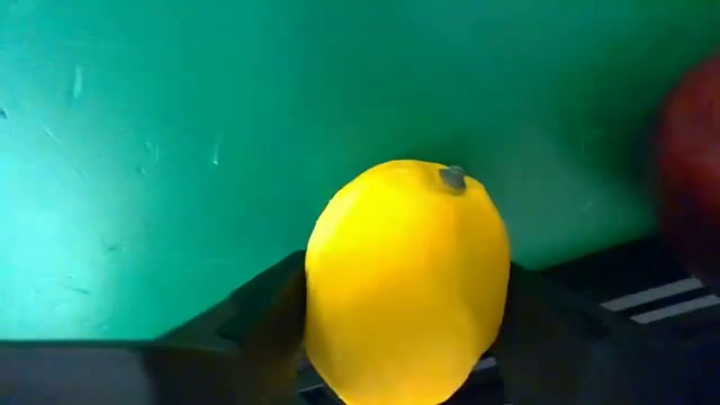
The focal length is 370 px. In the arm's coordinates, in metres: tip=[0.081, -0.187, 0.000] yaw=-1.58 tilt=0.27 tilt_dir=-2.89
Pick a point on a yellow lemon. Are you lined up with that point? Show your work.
Yellow lemon: pixel (407, 280)
Where the gripper would land: (396, 269)
Error right in the image ≈ -0.001 m
Error up in the image ≈ 0.018 m, after correcting for the viewing angle (in raw pixels, the point is below the landing spot)
Image right, in the arm's axes = (cos(yaw), sin(yaw)) = (cos(-1.58), sin(-1.58)) = (-0.009, -1.000)
Image up, in the arm's axes = (-sin(yaw), cos(yaw)) = (1.000, -0.009)
Move = error right · image right + error up · image up = -0.001 · (-0.009, -1.000) + 0.018 · (1.000, -0.009) = (0.018, 0.001) m
Goal = tip + move = (0.081, -0.187) + (0.018, 0.001) = (0.099, -0.186) m
Length of the move = √(0.018² + 0.001²) = 0.018 m
Lined up (within 0.02 m)? 0.018 < 0.02, so yes
